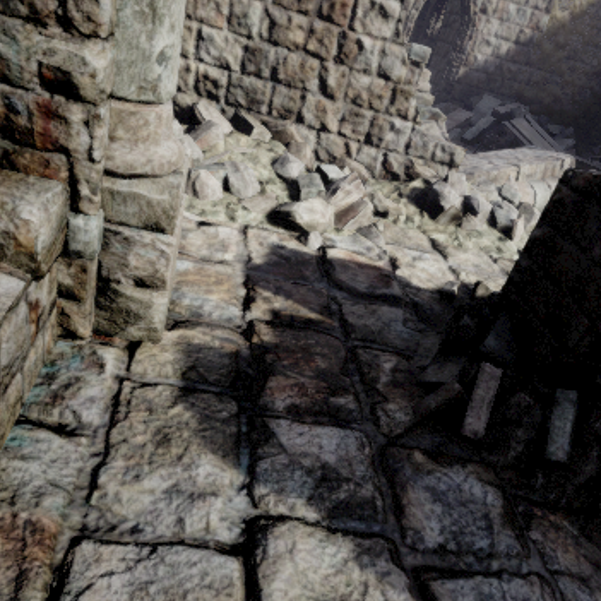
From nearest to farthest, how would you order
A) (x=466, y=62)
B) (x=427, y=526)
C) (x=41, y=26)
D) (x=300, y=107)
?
(x=41, y=26) → (x=427, y=526) → (x=300, y=107) → (x=466, y=62)

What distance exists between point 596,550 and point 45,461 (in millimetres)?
3605

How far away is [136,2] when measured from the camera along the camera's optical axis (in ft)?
11.0

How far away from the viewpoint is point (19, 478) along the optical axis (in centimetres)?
288

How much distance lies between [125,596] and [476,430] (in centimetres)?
283

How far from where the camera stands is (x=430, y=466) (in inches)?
153

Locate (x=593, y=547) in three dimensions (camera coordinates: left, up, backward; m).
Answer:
(-1.99, -1.69, -3.61)

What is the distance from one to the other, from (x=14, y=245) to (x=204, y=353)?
1.70 metres

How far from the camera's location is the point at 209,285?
5.40 m

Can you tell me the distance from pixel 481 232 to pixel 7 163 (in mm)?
7225

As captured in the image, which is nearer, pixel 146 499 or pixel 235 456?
pixel 146 499

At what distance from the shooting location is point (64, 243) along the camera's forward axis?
11.8ft

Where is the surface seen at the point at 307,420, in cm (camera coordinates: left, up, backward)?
(-5, -90, -397)

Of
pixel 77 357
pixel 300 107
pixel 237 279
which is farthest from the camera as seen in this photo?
pixel 300 107

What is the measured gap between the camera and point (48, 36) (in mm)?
3122

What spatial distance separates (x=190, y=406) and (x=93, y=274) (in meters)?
1.15

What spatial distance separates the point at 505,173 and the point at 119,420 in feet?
30.6

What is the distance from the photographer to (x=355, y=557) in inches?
118

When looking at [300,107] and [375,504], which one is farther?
[300,107]

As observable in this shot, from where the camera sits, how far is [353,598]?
277 centimetres

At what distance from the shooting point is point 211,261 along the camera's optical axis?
19.3 feet

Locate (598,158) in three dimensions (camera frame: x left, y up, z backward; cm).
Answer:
(-852, 395, -1668)
